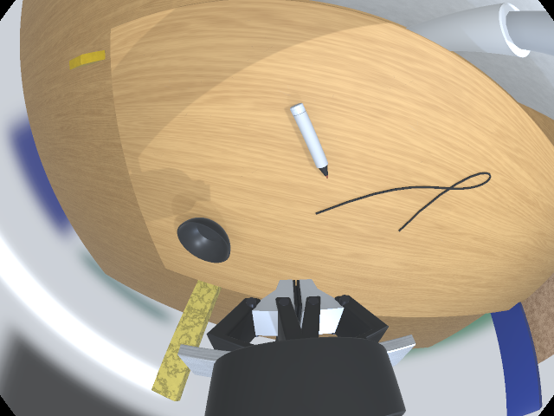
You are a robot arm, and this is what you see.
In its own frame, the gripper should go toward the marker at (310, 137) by 3 centimeters right and 6 centimeters up.
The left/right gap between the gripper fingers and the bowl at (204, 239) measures 18 centimeters left.
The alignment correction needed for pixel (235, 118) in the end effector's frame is 7 centimeters left and 9 centimeters up.
